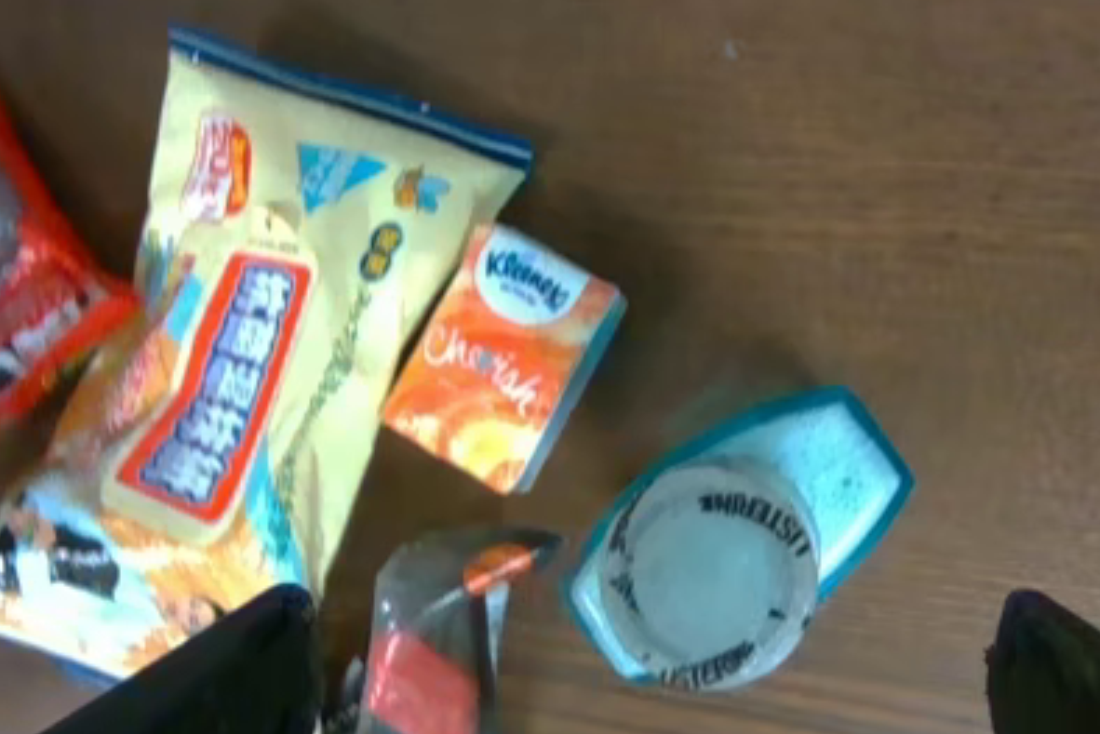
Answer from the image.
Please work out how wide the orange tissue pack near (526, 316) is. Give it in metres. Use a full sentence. The orange tissue pack near (526, 316) has a width of 0.05 m.
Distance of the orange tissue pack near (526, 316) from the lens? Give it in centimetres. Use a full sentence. The range from the camera to the orange tissue pack near (526, 316) is 29 cm.
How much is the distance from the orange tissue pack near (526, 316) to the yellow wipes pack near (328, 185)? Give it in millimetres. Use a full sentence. The orange tissue pack near (526, 316) and the yellow wipes pack near (328, 185) are 81 mm apart.
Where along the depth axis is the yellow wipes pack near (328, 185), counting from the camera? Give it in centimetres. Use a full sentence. The distance from the camera to the yellow wipes pack near (328, 185) is 30 cm.
